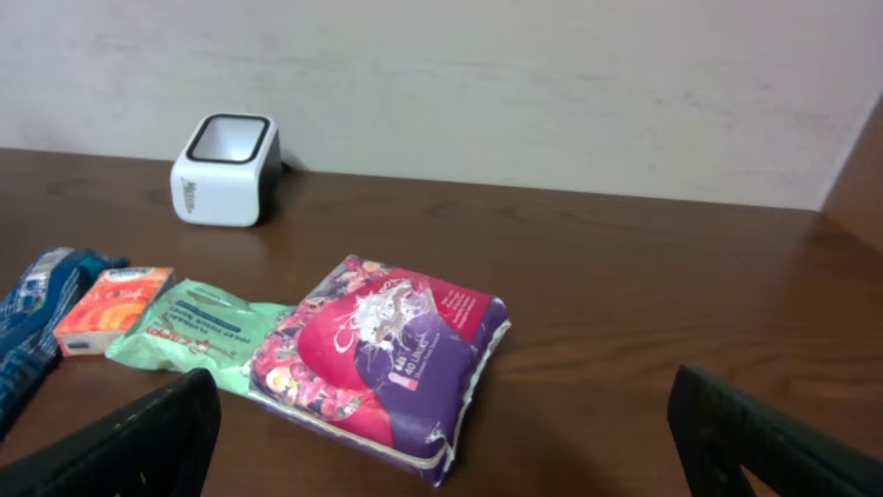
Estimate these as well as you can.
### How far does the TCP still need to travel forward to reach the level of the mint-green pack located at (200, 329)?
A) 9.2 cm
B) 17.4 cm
B

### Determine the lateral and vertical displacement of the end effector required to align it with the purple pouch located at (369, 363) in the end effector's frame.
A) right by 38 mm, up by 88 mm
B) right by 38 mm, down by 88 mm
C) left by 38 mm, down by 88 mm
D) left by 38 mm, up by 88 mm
C

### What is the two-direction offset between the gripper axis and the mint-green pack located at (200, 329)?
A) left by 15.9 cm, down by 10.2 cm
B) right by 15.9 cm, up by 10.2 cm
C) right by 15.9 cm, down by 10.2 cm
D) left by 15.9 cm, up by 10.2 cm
A

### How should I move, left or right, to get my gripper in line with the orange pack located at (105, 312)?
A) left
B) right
A

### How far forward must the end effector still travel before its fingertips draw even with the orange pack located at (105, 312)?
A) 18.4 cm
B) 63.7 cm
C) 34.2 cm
A

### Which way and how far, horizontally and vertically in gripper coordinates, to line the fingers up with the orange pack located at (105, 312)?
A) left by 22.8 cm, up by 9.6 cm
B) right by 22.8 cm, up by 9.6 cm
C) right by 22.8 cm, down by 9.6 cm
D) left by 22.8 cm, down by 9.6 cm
D

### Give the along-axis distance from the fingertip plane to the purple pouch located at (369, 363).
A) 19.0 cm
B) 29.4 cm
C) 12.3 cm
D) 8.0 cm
C

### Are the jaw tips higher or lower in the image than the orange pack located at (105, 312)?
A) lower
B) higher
A

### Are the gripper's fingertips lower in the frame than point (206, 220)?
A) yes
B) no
A

